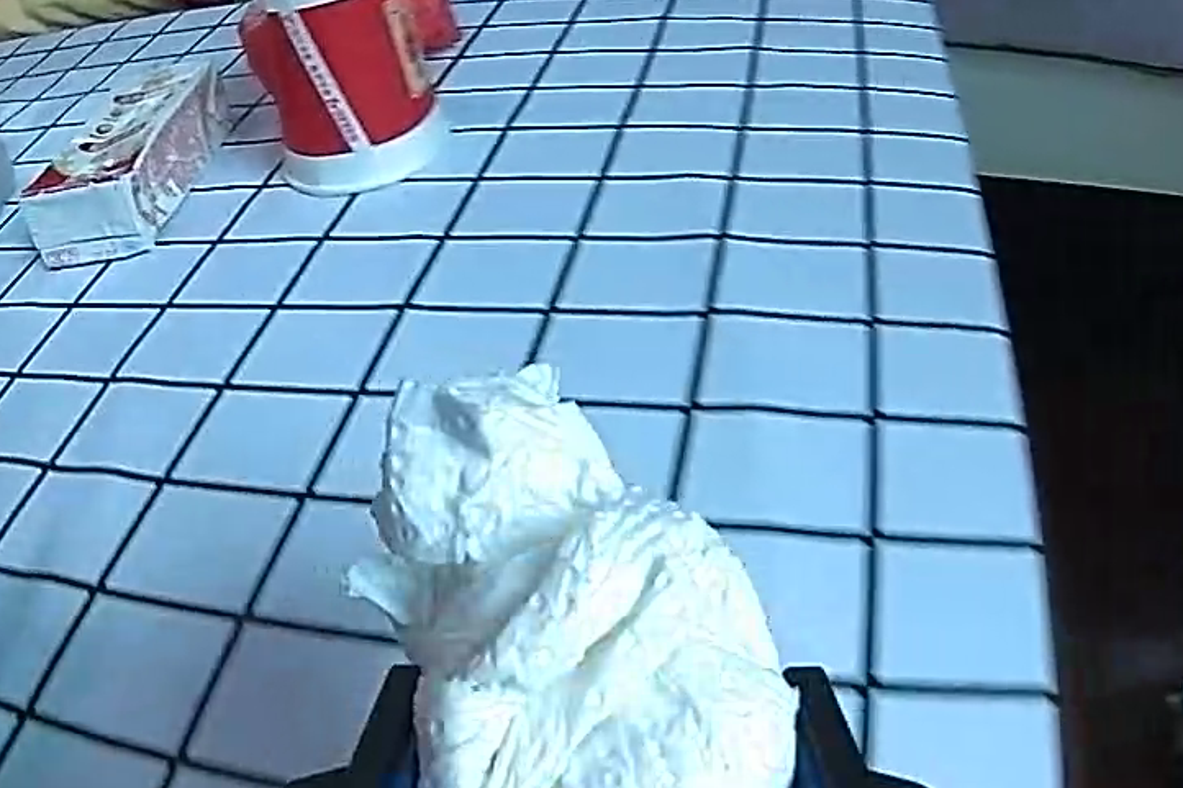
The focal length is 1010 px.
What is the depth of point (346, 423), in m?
0.264
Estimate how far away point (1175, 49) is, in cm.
54.0
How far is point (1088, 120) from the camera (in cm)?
59.7
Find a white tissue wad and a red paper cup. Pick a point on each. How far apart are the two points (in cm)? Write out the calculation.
White tissue wad: at (602, 706), depth ≈ 9.5 cm
Red paper cup: at (328, 27), depth ≈ 32.1 cm
Offset across the image ≈ 19.3 cm
Depth offset = 32.1 − 9.5 = 22.6 cm
Straight-line distance = √(offset across the image² + depth offset²) = √(19.3² + 22.6²) = 29.7 cm
